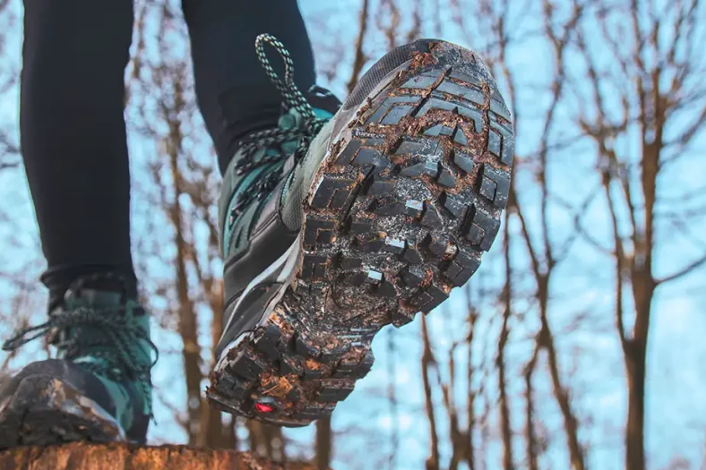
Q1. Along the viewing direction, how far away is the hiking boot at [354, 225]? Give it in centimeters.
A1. About 72.2 cm from the camera.

